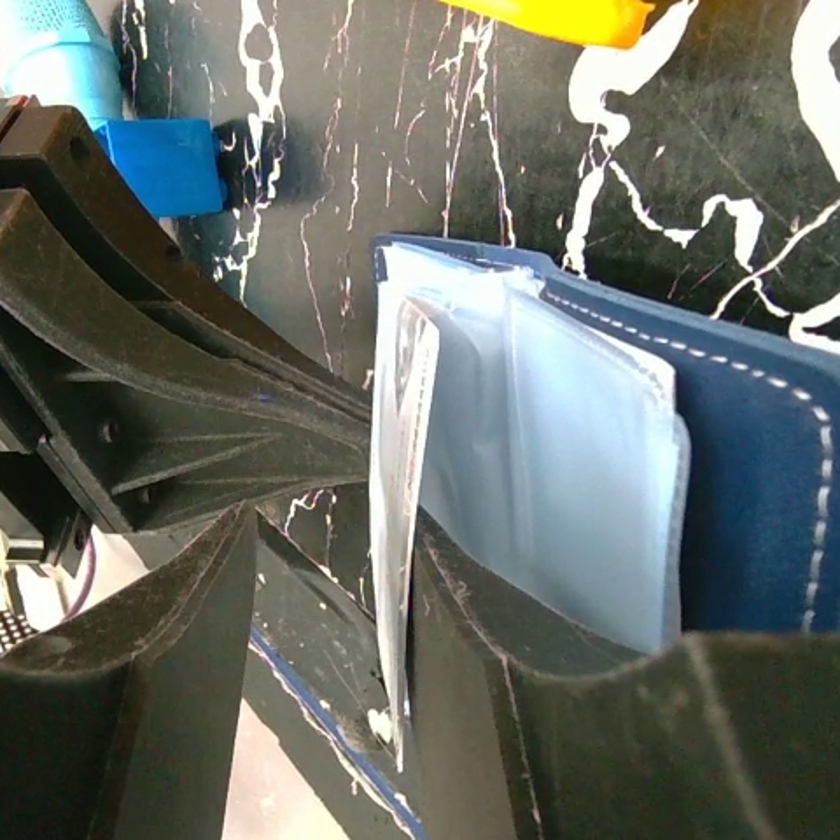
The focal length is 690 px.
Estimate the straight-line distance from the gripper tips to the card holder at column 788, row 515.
3.3 inches
